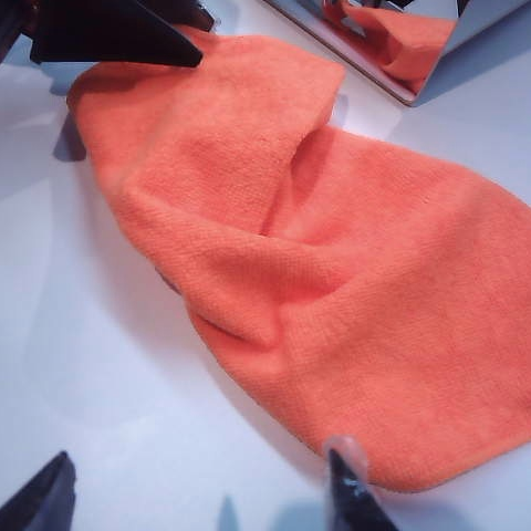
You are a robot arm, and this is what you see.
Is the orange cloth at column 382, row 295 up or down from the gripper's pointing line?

down

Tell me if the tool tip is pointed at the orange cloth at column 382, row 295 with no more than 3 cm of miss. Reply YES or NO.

NO.

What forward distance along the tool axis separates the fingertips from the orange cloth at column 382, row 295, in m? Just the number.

0.110

